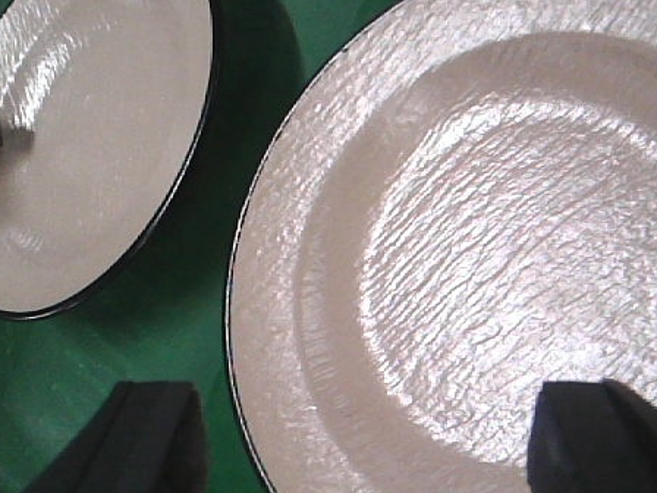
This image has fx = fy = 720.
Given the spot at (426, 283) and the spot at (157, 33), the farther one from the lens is the spot at (157, 33).
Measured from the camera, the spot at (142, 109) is thirty-nine centimetres away.
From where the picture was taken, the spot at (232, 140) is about thirty-seven centimetres away.
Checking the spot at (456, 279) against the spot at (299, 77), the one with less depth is the spot at (456, 279).
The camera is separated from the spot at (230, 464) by thirty-three centimetres.
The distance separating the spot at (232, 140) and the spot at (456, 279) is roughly sixteen centimetres.
